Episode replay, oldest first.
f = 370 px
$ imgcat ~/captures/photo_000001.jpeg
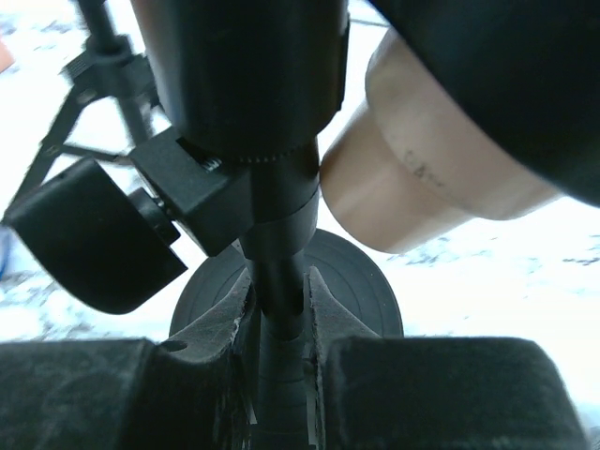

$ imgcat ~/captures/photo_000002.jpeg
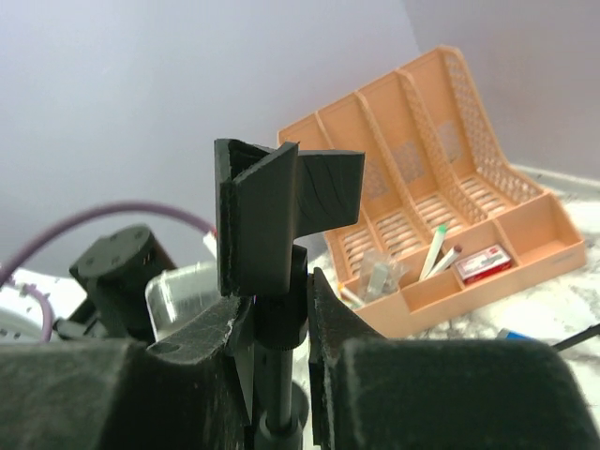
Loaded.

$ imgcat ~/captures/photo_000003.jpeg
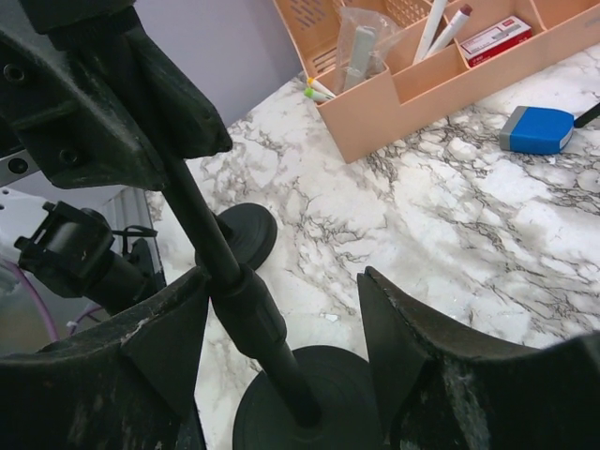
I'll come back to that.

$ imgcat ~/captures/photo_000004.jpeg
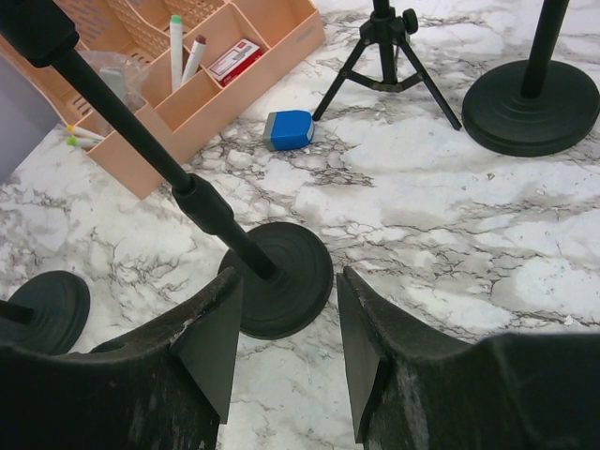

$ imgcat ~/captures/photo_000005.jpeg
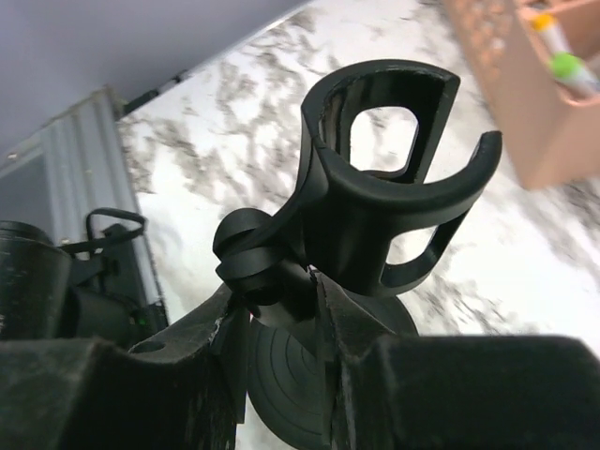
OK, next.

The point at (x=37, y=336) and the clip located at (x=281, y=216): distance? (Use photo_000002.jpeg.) Approx. 33.3 centimetres.
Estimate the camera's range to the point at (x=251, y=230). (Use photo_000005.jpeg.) Approx. 11.2 centimetres.
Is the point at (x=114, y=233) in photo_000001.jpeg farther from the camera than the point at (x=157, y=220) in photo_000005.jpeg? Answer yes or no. No.
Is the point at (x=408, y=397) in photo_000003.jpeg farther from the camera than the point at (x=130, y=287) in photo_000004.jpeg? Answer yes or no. No.
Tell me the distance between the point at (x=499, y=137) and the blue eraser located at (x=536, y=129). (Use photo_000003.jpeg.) Approx. 3.1 centimetres.
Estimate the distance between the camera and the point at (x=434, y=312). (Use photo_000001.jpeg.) Approx. 23.1 centimetres.
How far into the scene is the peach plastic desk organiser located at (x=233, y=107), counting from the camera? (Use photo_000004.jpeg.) Approx. 45.9 centimetres.
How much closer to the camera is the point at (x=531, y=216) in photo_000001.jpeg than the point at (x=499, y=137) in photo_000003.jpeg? 7.1 centimetres.
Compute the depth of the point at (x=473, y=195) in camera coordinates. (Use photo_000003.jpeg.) Approx. 34.5 centimetres.
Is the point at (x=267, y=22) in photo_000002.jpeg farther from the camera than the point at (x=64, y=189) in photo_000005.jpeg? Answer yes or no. Yes.
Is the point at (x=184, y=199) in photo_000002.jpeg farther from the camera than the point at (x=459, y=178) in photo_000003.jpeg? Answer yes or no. Yes.
